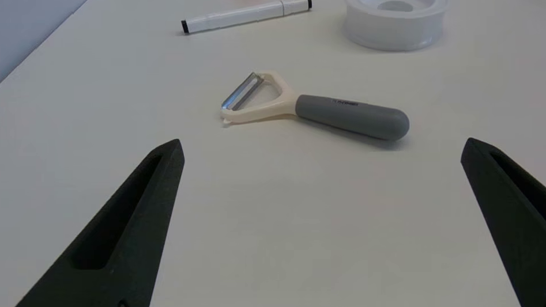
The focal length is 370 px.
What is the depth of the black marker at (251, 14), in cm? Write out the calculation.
Real size: about 15.4 cm
Edges: (183, 27), (310, 3)
Size in the image = sqrt((310 - 183)^2 + (27 - 3)^2) = 129 px
Distance = focal length * real size / size in the image = 370 * 15.4 / 129 = 44.2 cm
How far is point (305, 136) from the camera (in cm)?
28.0
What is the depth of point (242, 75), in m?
0.350
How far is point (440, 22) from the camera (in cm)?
36.6
